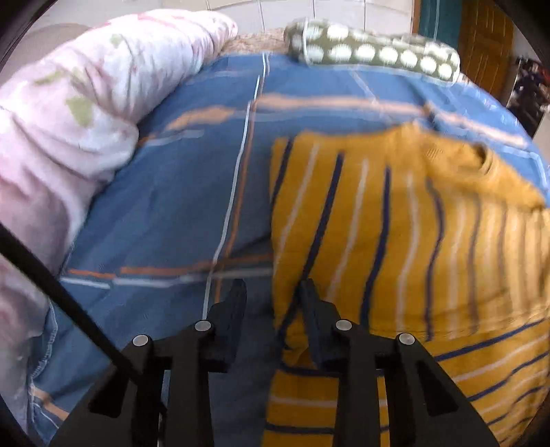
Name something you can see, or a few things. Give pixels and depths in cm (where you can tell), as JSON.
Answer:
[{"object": "sweater", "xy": [395, 240], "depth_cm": 12.0}, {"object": "pink floral duvet", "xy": [68, 120]}]

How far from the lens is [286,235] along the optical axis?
138 millimetres

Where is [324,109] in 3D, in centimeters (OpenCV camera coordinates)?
(6.4, -15.2, 23.0)

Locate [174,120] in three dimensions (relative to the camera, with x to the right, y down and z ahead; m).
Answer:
(-0.143, -0.160, 0.251)

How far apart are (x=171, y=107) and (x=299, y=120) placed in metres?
0.222

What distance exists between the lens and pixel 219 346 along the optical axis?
0.226ft

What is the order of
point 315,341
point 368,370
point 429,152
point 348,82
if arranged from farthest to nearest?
point 348,82 > point 429,152 > point 315,341 > point 368,370

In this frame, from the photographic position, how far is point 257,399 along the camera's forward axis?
0.095 m

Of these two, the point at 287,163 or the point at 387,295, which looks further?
the point at 287,163

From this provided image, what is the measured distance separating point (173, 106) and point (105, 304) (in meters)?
0.311

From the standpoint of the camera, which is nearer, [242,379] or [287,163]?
[242,379]

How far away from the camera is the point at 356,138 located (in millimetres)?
184

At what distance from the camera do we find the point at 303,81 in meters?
0.278

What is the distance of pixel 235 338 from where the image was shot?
78 mm

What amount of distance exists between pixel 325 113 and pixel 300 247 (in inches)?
7.29

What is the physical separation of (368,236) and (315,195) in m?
0.047

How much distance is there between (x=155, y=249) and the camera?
0.150 m

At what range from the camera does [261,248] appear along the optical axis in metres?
0.145
